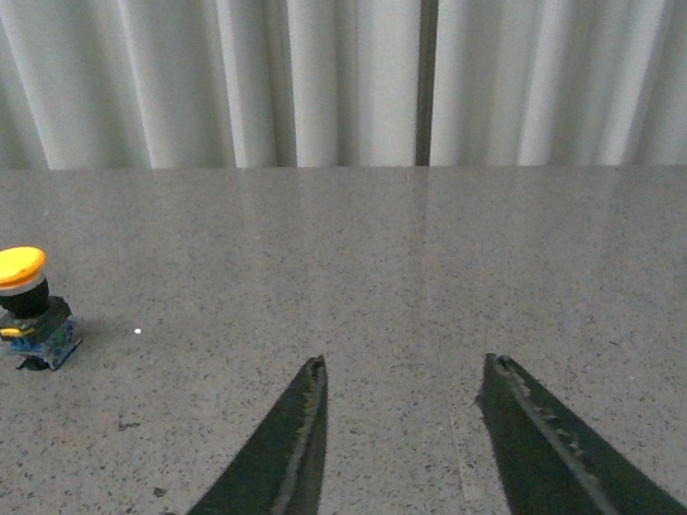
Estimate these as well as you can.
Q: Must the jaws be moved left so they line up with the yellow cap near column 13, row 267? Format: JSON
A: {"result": true}
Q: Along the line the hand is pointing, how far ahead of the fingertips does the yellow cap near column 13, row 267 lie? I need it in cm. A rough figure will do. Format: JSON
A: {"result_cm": 18}
